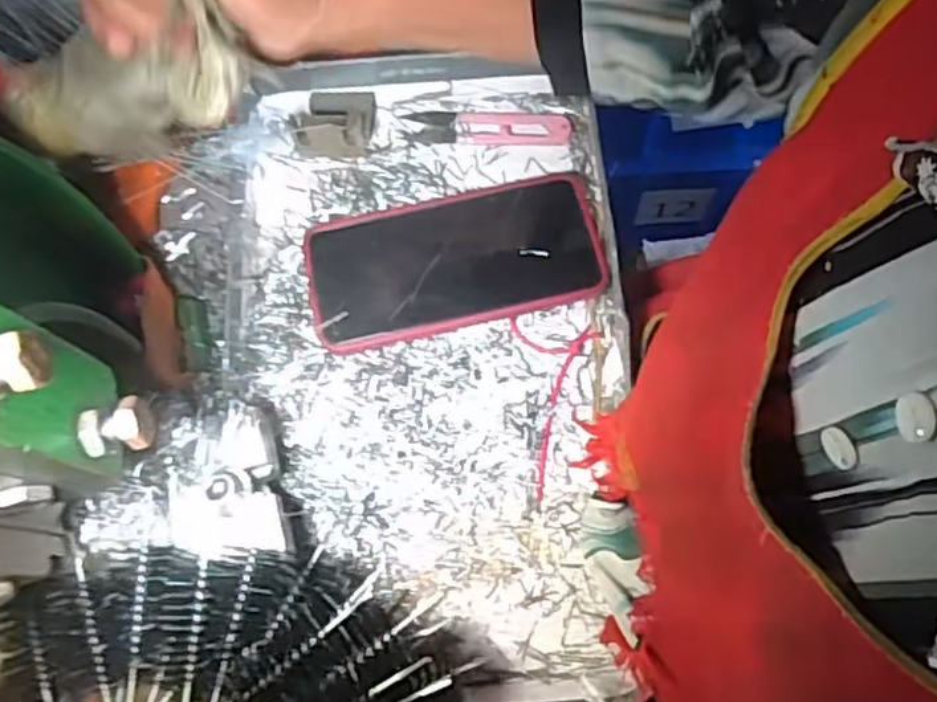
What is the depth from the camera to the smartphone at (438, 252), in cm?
44.5
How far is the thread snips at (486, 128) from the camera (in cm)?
48.5
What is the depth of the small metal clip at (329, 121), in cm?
46.9
